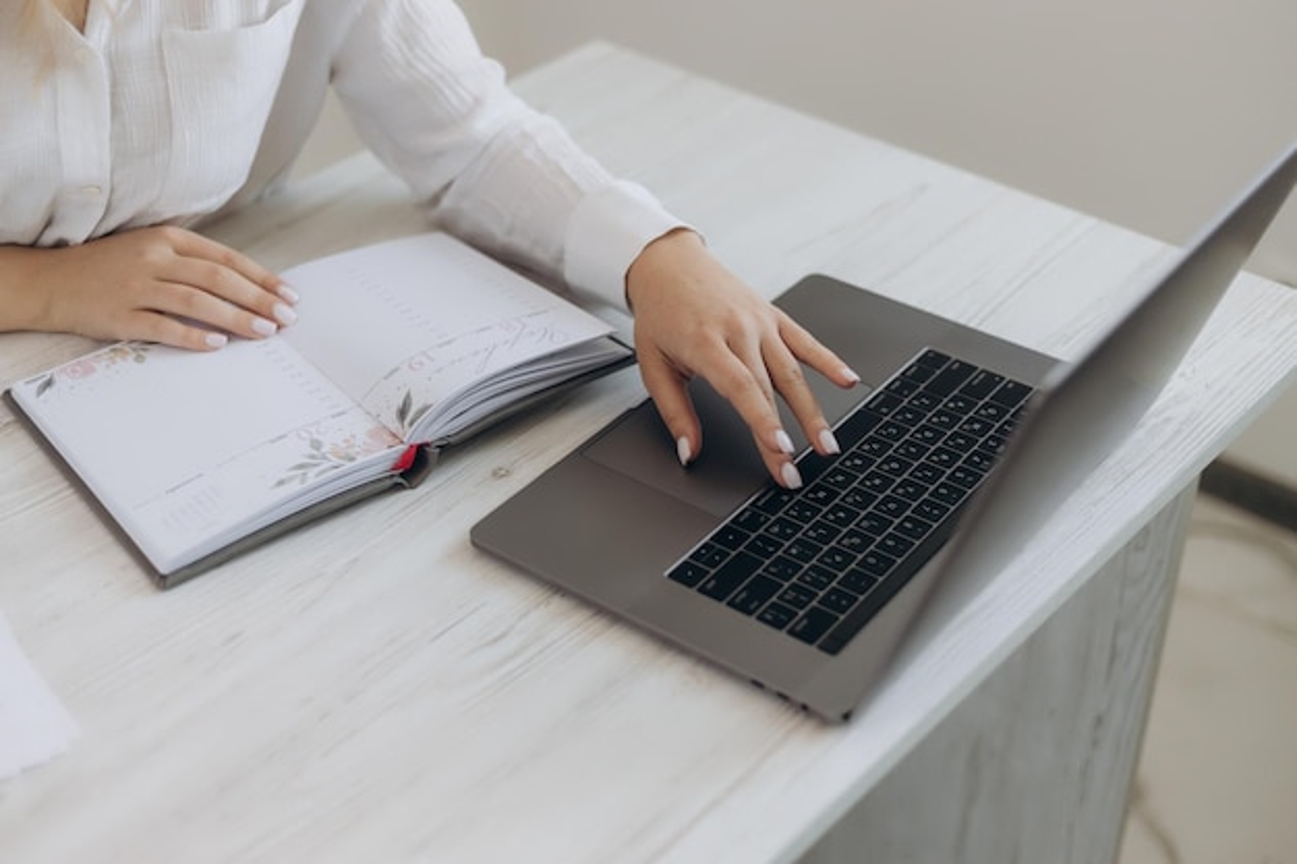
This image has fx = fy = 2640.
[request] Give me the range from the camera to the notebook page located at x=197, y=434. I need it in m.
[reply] 1.52 metres
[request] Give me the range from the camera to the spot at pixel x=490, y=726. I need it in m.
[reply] 1.35 metres
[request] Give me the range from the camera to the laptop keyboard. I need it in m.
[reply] 1.46 metres
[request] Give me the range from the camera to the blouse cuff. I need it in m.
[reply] 1.64 metres
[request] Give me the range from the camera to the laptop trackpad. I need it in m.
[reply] 1.51 metres
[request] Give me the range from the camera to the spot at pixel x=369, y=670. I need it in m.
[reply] 1.39 metres
